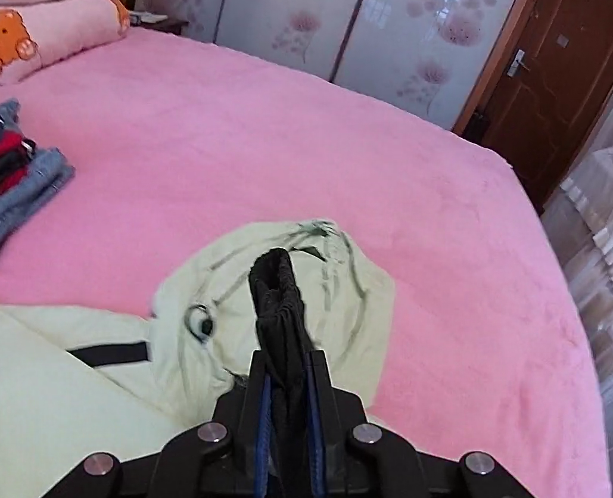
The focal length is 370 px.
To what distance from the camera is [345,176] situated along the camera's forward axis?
652 millimetres

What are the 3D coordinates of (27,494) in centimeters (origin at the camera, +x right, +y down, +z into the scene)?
(-19.2, 16.9, 15.4)

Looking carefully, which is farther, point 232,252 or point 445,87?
point 445,87

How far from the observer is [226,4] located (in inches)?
65.22

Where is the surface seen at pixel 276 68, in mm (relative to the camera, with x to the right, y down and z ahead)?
(-90, -586, 1089)

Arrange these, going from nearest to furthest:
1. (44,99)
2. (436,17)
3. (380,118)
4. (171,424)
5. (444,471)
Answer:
(444,471), (171,424), (44,99), (380,118), (436,17)

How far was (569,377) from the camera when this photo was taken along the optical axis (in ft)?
1.450

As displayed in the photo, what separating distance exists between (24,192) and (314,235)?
1.232 ft

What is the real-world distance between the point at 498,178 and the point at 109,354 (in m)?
1.090

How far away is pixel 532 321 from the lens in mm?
516

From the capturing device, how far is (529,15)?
1779 mm

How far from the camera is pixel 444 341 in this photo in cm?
41.9

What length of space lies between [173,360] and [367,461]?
0.244 meters

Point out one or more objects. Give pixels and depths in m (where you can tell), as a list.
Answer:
- pink bed [224,134]: 0.636 m
- black elastic cuff [277,283]
- pale green jacket [45,402]: 0.210 m

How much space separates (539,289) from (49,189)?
0.820 metres

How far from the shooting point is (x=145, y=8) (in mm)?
1706

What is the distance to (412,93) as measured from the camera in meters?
1.812

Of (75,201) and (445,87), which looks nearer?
(75,201)
